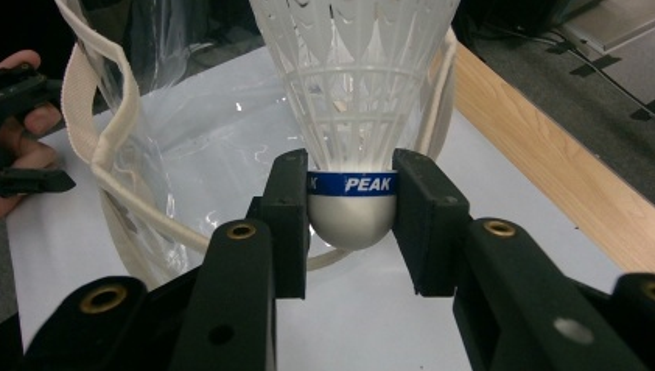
A string stretched from the surface at [532, 44] to the surface at [358, 147] would measure 68.0 inches.
The surface at [503, 148] has a depth from the camera of 15.7 inches.
The range from the camera to the surface at [358, 147] is 3.8 inches.
